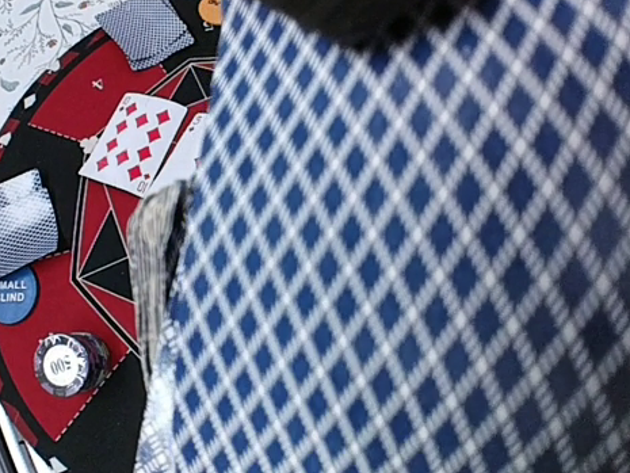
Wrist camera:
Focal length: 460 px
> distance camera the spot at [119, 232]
About 31.5 centimeters.
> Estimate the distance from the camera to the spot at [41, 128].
About 33.9 centimeters.
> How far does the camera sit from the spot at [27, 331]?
About 28.3 centimeters.
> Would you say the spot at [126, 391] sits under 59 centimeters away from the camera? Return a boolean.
True
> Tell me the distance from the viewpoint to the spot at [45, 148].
About 33.3 centimeters.
